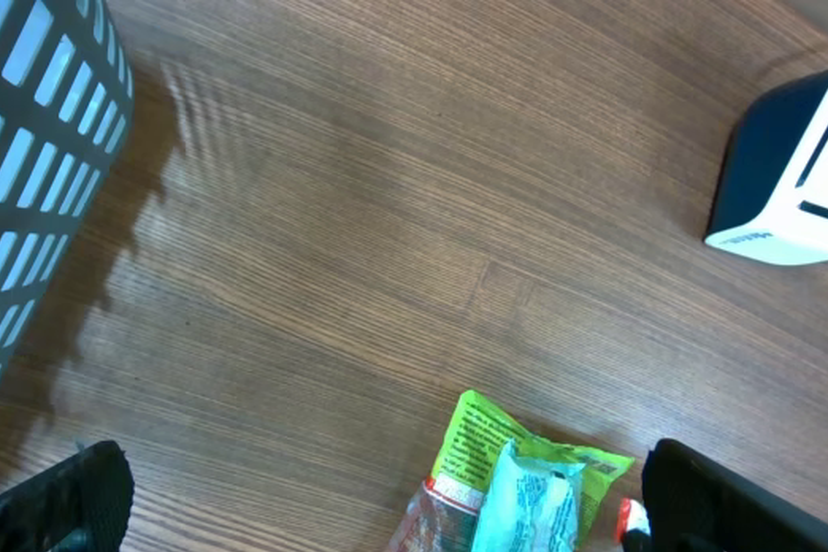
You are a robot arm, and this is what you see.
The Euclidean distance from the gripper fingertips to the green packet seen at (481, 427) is 254 millimetres.
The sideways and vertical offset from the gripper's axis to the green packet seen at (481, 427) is 59 millimetres to the right and 158 millimetres down.
